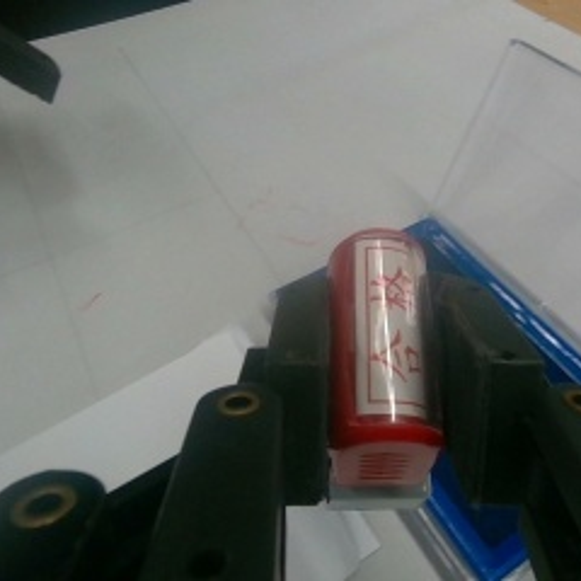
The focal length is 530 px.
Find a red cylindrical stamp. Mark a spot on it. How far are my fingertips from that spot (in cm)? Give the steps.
Where the fingertips would meet: at (374, 330), depth ≈ 11.2 cm
Red cylindrical stamp: at (386, 429), depth ≈ 8.1 cm
Ahead = object depth - fingertip depth = 8.1 - 11.2 = -3.1 cm
Right of the fingertips ≈ -0.1 cm
Down from the fingertips ≈ 1.3 cm
Straight-line distance = √(ahead² + right² + down²) = √((-3.1)² + (-0.1)² + 1.3²) = 3.4 cm
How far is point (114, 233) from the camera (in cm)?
27.4
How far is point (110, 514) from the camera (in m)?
0.06
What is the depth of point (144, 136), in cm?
32.7
